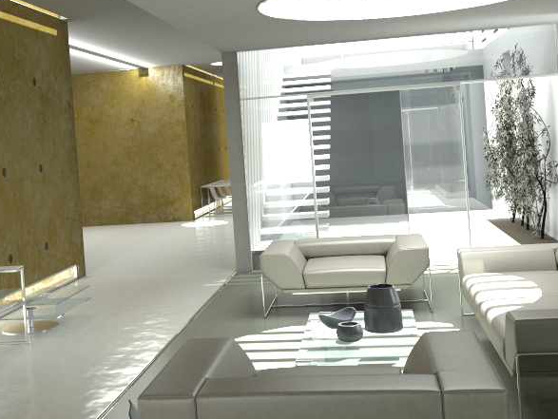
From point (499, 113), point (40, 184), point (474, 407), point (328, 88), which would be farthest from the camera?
point (499, 113)

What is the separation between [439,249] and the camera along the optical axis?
33.2ft

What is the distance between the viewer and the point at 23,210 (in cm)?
897

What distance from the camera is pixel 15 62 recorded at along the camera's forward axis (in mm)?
8924

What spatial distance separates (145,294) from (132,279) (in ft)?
3.64

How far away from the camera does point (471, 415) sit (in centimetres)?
337

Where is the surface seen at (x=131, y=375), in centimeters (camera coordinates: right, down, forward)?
(-104, 117, 598)

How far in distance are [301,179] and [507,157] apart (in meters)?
3.22

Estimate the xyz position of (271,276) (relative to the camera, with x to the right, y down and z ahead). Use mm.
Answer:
(-72, 598, 7589)

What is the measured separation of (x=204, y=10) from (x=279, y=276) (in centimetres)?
243

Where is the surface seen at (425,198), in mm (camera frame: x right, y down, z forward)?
(1713, -141, 10081)

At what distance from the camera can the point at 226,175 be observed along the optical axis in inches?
879

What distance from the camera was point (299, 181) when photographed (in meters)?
10.3

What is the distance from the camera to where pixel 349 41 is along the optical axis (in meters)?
10.0

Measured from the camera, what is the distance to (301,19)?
7.81 m

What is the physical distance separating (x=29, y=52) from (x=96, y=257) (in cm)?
421

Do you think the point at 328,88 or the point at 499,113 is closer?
the point at 328,88

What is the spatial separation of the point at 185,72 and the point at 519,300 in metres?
13.1

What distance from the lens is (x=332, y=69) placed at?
10.1m

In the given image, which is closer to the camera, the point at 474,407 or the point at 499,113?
the point at 474,407

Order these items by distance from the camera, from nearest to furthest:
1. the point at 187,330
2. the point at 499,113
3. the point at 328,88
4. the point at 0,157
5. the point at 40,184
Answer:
the point at 187,330 < the point at 0,157 < the point at 40,184 < the point at 328,88 < the point at 499,113

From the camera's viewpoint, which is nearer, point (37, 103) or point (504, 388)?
point (504, 388)

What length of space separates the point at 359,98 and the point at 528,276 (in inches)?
160
